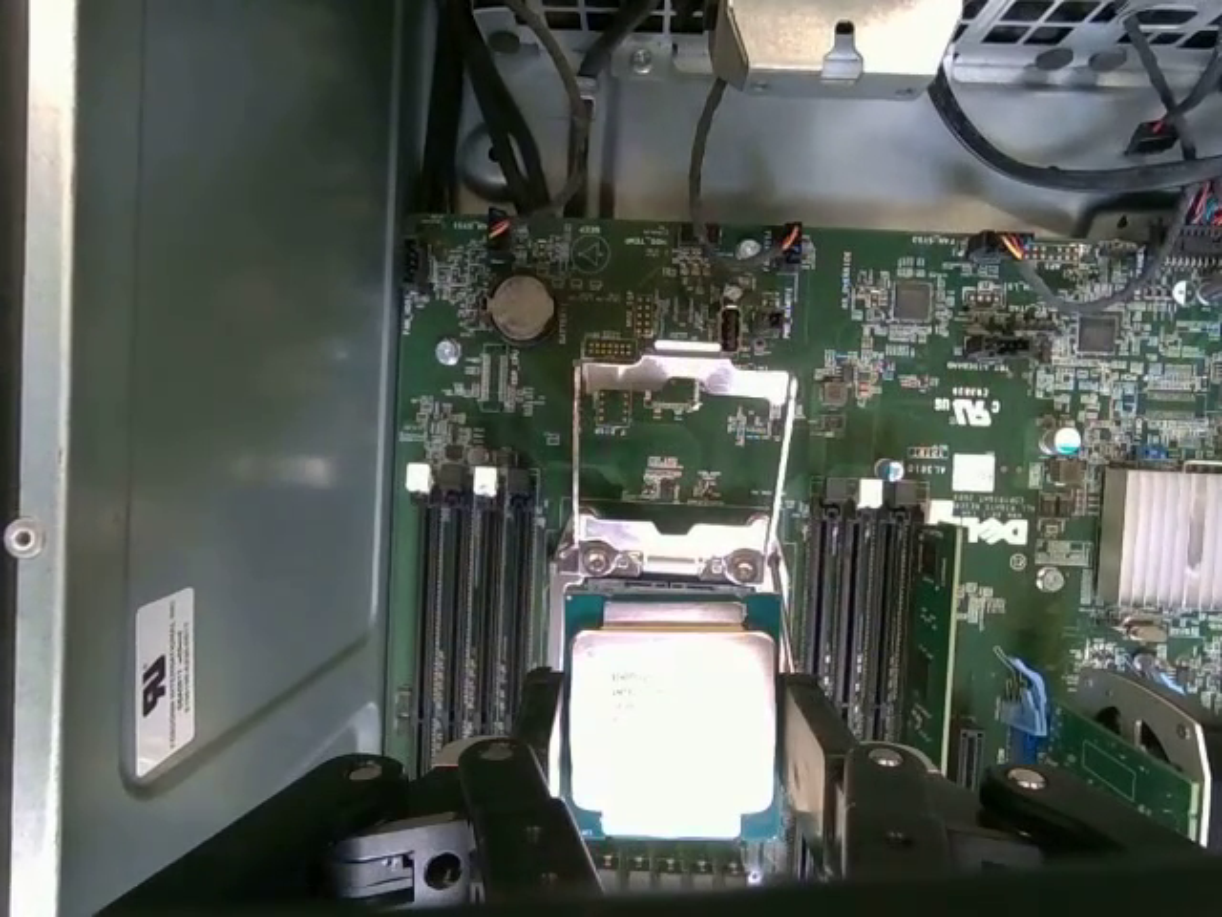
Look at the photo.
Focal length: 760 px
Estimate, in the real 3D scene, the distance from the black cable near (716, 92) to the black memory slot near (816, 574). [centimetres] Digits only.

14.1

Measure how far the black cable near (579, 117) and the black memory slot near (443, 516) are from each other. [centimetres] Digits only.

14.1

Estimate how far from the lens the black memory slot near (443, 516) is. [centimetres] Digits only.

24.0

